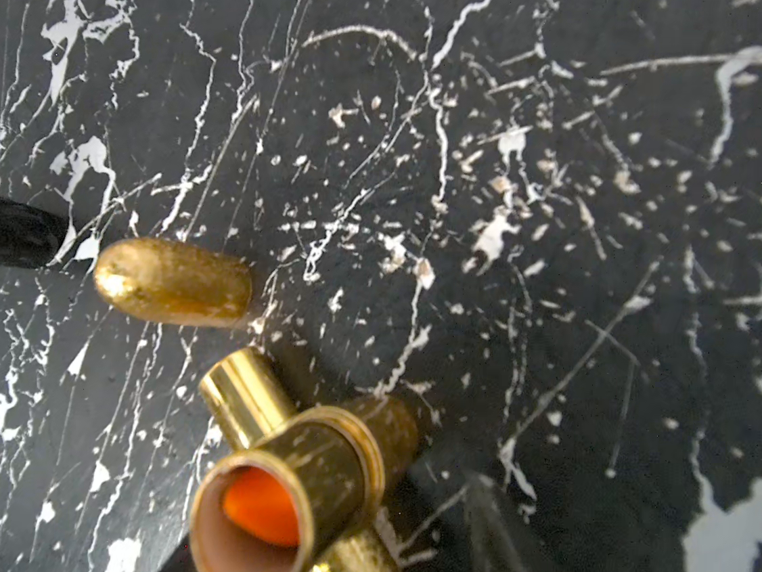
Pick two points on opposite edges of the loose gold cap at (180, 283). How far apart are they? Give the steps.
True span ~ 3.9 cm
Edge pixels: (94, 271), (254, 294)
Apparent span = sqrt((254 - 94)**2 + (294 - 271)**2) = 162 px
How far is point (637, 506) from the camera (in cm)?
8.9
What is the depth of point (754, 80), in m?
0.094
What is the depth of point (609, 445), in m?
0.092
